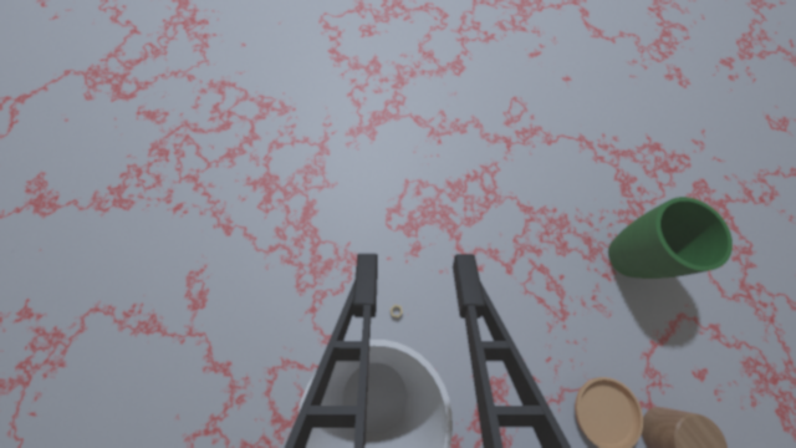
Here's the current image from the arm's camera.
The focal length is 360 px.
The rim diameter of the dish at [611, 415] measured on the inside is 1.9 in.
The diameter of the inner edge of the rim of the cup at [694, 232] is 1.9 in.
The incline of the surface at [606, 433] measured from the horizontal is 0 deg.
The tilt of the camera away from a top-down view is 20 deg.
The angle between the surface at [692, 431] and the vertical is 90 deg.
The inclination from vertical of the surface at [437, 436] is 7 deg.
